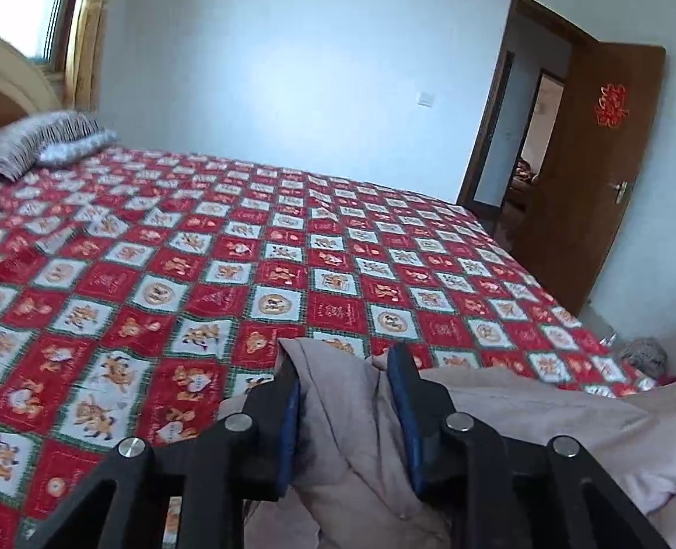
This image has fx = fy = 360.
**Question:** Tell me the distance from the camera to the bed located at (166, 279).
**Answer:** 55 centimeters

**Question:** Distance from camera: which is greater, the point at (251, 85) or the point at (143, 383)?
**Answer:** the point at (251, 85)

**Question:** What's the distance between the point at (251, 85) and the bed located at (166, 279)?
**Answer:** 182 centimeters

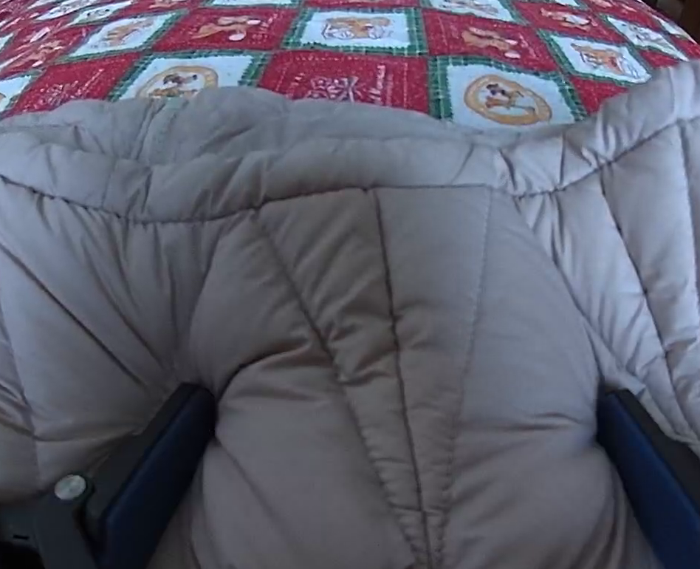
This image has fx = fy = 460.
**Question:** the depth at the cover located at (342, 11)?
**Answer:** 31 centimeters

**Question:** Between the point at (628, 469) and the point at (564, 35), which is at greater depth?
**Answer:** the point at (564, 35)

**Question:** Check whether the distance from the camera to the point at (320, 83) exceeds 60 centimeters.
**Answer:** no

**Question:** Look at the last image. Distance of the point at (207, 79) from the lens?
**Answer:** 24 centimeters

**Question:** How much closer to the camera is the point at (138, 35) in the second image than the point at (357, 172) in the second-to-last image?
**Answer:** 200 centimeters

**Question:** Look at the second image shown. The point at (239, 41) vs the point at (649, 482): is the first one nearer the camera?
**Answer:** no

